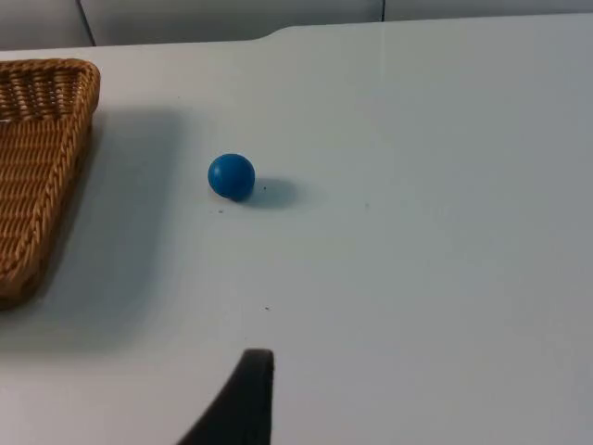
The range from the camera to the spot at pixel (227, 143) is 59.1 centimeters.
The spot at pixel (370, 298) sits 44.9 centimeters from the camera.
The spot at pixel (370, 298) and the spot at pixel (561, 267) sit about 15.7 centimeters from each other.
The camera sees the spot at pixel (448, 69) at a depth of 66.3 centimeters.
As the crow flies, the spot at pixel (17, 321) to the spot at pixel (448, 69) is 52.3 centimeters.
The camera sees the spot at pixel (17, 321) at a depth of 45.3 centimeters.
The distance between the camera and the spot at pixel (561, 267) comes out to 46.0 centimeters.
Looking through the camera, the spot at pixel (301, 72) is about 67.4 centimeters away.
